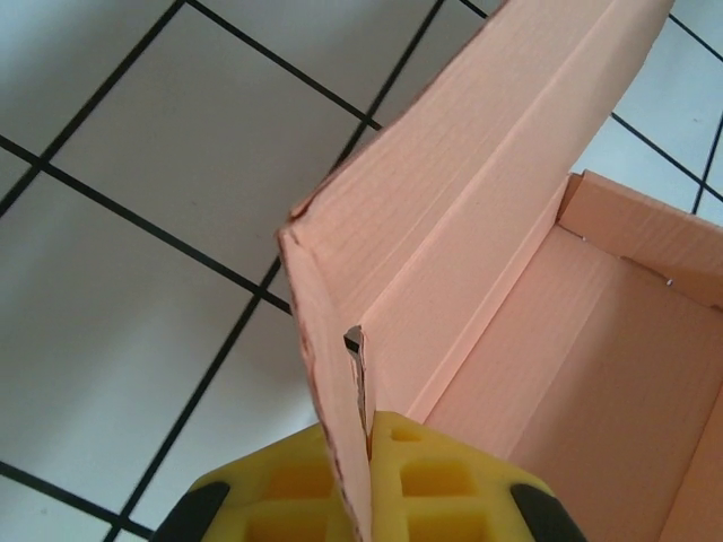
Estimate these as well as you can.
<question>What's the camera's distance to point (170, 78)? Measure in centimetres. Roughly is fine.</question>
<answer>approximately 20 cm</answer>
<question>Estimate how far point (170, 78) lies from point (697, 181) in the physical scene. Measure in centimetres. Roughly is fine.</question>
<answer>approximately 31 cm</answer>
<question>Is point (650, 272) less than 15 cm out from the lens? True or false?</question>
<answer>false</answer>
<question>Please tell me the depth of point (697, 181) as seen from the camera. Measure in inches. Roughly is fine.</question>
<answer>approximately 11 in</answer>
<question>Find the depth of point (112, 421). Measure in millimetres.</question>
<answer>approximately 168 mm</answer>
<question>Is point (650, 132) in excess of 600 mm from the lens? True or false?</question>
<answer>false</answer>
